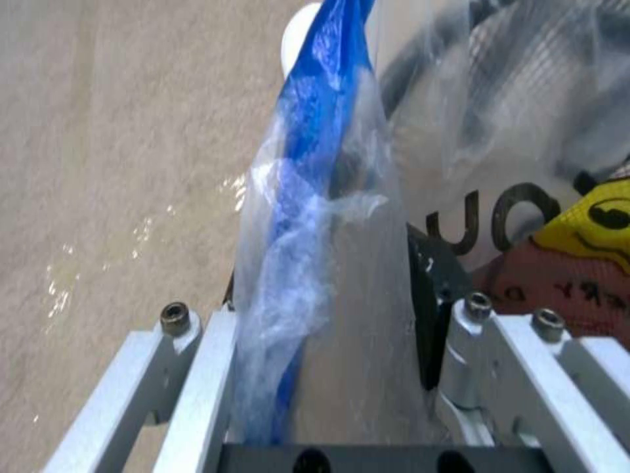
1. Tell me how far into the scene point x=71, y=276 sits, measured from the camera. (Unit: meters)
0.369 meters
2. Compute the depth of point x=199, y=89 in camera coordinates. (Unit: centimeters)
42.2 centimeters
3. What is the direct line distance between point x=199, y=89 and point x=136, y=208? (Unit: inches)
5.6 inches
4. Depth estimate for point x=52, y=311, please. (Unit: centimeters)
35.8 centimeters
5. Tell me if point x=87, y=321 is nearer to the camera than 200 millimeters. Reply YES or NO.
NO
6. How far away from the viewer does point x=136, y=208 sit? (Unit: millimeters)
381 millimeters
